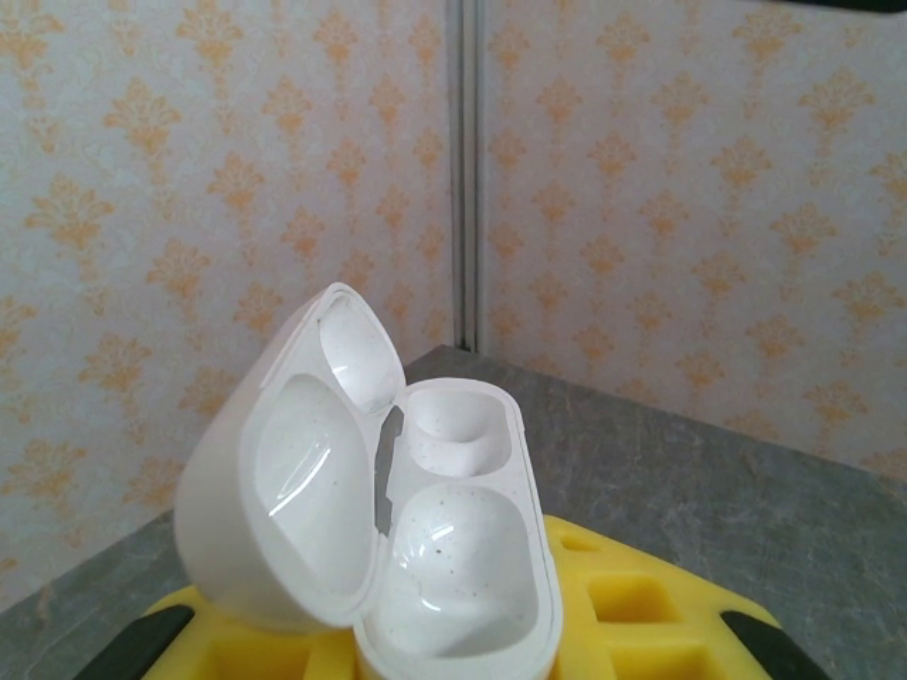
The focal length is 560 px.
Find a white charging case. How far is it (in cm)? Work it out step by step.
Location: (319, 520)
Edge pixels: (224, 406), (561, 632)
Size in the image = √((561 - 224)² + (632 - 406)²) = 406 px
Physical size ≈ 4.3 cm
Depth = focal length · physical size / size in the image = 560 · 4.3 / 406 = 5.9 cm
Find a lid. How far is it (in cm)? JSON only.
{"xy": [281, 544], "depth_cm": 5.2}
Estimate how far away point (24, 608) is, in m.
0.434
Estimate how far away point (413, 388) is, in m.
0.098
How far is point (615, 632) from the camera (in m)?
0.059
